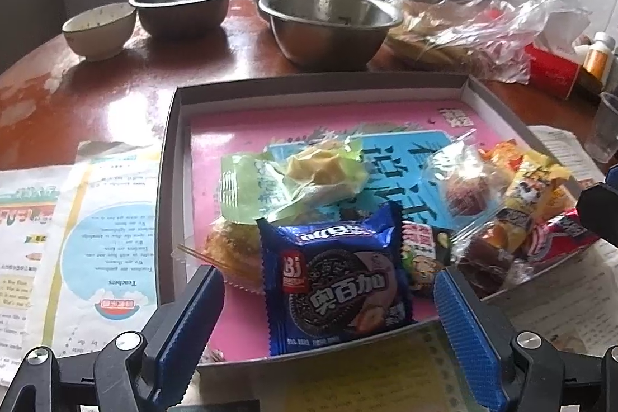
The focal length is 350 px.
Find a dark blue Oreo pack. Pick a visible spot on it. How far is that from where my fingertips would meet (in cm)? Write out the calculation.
Where the fingertips would meet: at (331, 269), depth ≈ 13.1 cm
Dark blue Oreo pack: at (334, 276), depth ≈ 14.5 cm
Forward = object depth − fingertip depth = 14.5 − 13.1 = 1.4 cm
Right of the fingertips ≈ 0.1 cm
Down from the fingertips ≈ 0.7 cm
Straight-line distance = √(forward² + right² + down²) = √(1.4² + 0.1² + 0.7²) = 1.6 cm
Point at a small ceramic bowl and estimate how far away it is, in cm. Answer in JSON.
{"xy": [98, 32], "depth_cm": 33.4}
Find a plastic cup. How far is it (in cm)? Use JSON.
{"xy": [617, 121], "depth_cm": 30.2}
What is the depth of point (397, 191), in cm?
24.6
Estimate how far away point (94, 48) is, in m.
0.35
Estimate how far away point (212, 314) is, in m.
0.10
